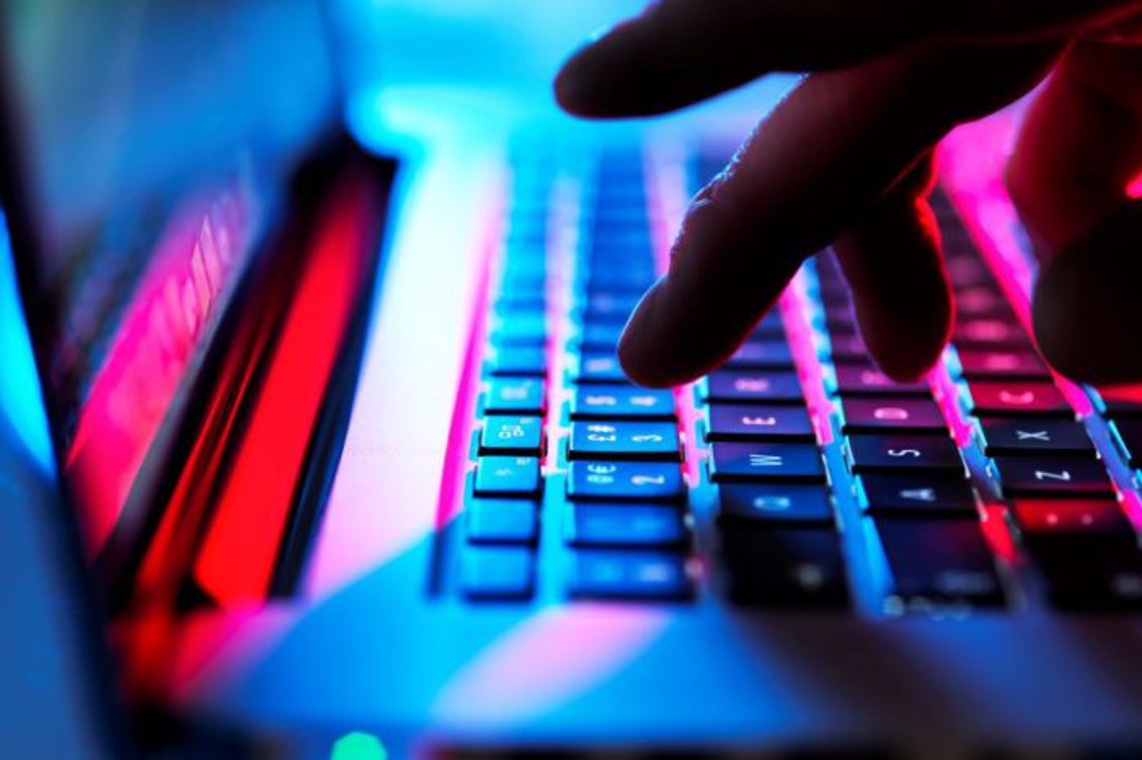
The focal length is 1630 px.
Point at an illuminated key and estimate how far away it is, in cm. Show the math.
Location: (625, 480)
Endpoints: (568, 480), (682, 483)
Span in pixels = sqrt((682 - 568)**2 + (483 - 480)**2) = 114 px
True span ~ 1.5 cm
Depth = focal length * true span / span in pixels = 1630 * 1.5 / 114 = 21.4 cm
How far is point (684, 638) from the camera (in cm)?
19.3
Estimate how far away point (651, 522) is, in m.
0.206
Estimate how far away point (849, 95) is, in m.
0.195
